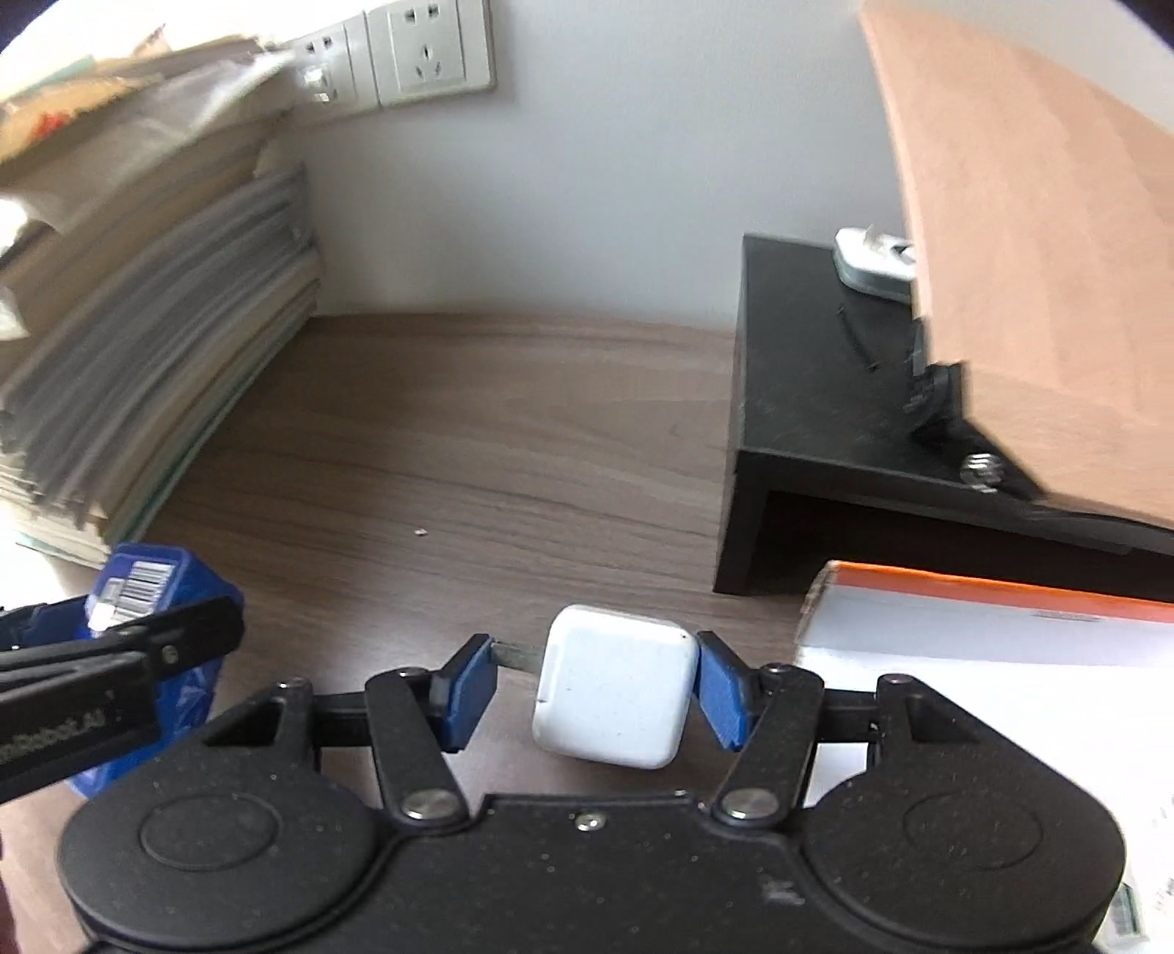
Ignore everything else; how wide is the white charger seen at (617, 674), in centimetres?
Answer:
That'd be about 3.6 cm.
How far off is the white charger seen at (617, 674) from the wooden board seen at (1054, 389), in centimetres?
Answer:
Just about 17.2 cm.
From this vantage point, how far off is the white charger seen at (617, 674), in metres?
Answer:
Approximately 0.124 m.
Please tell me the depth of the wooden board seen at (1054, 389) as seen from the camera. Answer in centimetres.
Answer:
The depth is 13.3 cm.
